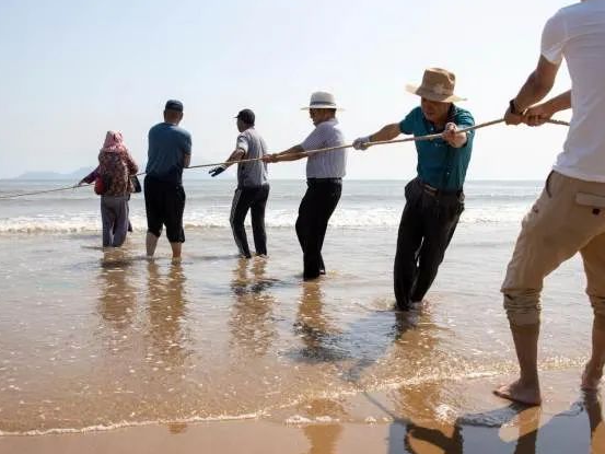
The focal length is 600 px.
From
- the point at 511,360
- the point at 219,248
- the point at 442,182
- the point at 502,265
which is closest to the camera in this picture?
the point at 511,360

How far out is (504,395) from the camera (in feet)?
9.07

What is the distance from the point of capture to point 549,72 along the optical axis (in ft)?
8.26

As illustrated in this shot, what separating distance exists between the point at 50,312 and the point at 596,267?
370 cm

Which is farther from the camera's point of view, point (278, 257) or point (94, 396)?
point (278, 257)

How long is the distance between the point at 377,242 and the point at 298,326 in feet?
20.0

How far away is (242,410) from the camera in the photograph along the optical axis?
2.63 metres

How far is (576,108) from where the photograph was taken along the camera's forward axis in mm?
2426

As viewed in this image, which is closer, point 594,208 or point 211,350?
point 594,208

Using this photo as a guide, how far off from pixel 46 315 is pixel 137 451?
2.50 m

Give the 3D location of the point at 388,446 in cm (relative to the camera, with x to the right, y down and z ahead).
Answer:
(33, 83, 229)

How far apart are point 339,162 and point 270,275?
1.43m

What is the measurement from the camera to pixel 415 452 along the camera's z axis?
225 cm

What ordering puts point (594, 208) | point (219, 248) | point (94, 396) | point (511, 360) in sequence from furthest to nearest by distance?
1. point (219, 248)
2. point (511, 360)
3. point (94, 396)
4. point (594, 208)

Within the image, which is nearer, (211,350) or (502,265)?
(211,350)

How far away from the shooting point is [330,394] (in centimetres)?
282

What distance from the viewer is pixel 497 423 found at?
2.49 metres

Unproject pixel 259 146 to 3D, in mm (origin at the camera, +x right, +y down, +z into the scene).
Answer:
(-497, -954, 7120)

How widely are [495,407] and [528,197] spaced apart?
32.0 metres

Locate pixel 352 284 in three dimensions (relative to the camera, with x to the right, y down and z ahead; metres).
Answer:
(0.49, 0.56, 5.82)

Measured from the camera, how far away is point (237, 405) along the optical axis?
106 inches

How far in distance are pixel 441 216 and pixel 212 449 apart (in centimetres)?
254

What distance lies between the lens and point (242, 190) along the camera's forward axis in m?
7.15
